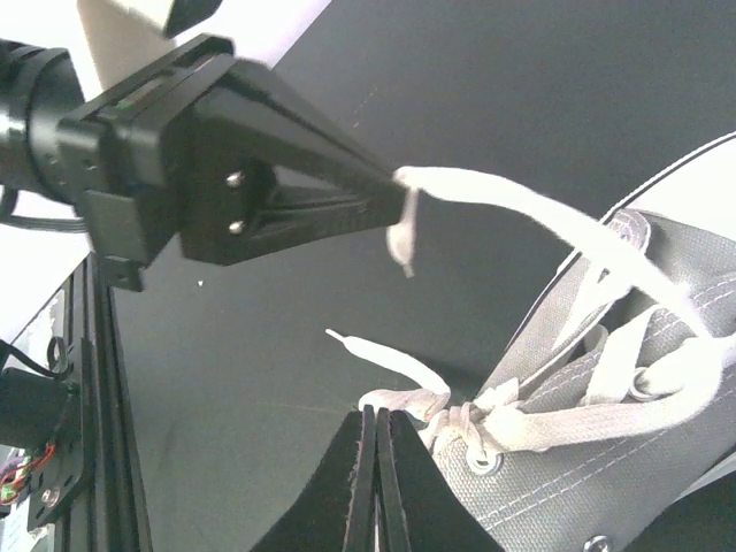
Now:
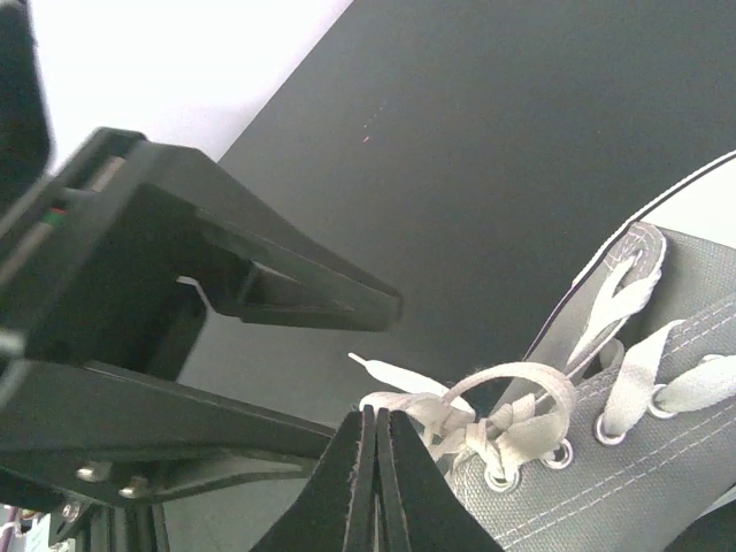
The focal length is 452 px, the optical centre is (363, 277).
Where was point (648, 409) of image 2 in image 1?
[629, 392]
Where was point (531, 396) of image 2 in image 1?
[515, 380]
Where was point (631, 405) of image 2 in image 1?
[613, 387]
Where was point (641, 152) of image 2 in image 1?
[628, 141]
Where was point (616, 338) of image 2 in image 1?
[601, 324]
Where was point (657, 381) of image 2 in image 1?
[638, 364]
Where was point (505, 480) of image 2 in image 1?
[487, 462]
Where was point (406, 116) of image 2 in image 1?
[396, 106]
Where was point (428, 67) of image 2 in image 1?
[418, 56]
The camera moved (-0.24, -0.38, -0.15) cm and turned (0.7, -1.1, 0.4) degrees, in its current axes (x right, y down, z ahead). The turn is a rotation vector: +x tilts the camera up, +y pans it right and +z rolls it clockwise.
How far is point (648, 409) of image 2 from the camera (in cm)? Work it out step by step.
Match in image 1: (629, 392)
Lens distortion: small
With the camera's turn undone = (629, 392) rotated by (-0.7, 1.1, -0.4) degrees = (643, 397)
Parallax in y = 397 - 409 = -12 px
Pixels from centre = 397 - 277 = 120 px
Depth = (focal length * move down - pixels from centre * move ahead) / parallax = (452 * (-0.38) - 120 * (-0.15)) / (-12) = (-171.76 - (-18)) / (-12) = -153.76 / (-12) = 12.8 cm
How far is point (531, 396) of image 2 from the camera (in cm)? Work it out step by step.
Match in image 1: (515, 380)
Lens distortion: small
With the camera's turn undone = (515, 380) rotated by (-0.7, 1.1, -0.4) degrees = (526, 385)
Parallax in y = 385 - 396 = -11 px
Pixels from centre = 385 - 277 = 108 px
Depth = (focal length * move down - pixels from centre * move ahead) / parallax = (452 * (-0.38) - 108 * (-0.15)) / (-11) = (-171.76 - (-16.2)) / (-11) = -155.56 / (-11) = 14.1 cm
